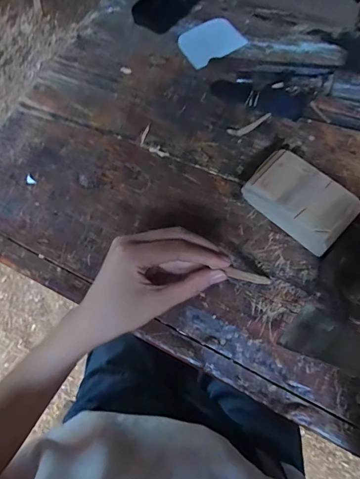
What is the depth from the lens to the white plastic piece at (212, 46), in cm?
47.5
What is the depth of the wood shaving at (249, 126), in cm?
42.6
